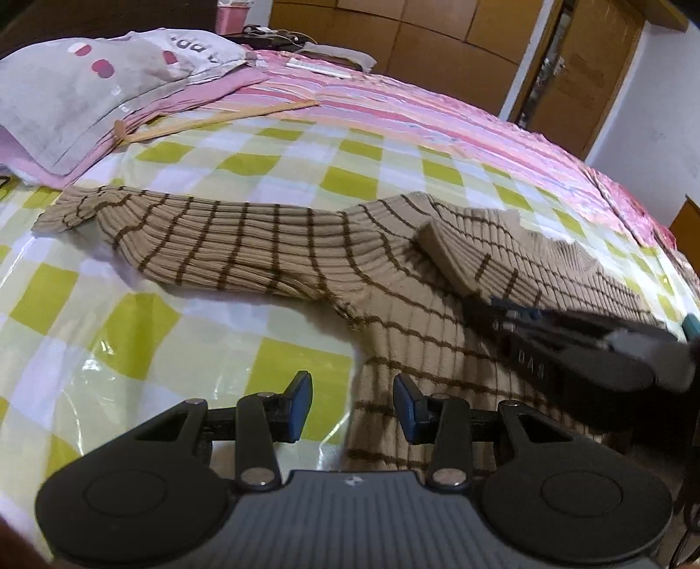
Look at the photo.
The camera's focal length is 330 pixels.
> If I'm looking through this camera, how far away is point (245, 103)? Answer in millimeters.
519 mm
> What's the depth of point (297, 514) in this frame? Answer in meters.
0.050 m
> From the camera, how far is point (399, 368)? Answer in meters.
0.184 m
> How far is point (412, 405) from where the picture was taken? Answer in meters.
0.106 m
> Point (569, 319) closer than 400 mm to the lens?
yep
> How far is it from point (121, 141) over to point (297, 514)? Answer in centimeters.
45.2 cm
